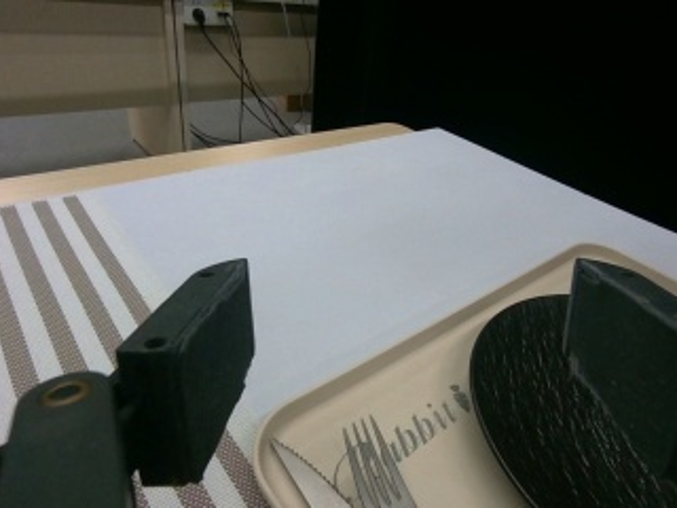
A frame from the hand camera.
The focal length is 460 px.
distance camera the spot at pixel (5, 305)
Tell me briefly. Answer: Approximately 0.308 m.
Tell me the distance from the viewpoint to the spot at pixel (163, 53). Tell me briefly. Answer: 0.986 m, roughly.
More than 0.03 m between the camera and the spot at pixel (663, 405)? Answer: yes
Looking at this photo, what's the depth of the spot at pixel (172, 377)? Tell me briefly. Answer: Maybe 0.064 m.
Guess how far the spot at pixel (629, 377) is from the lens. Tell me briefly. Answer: Maybe 0.071 m.
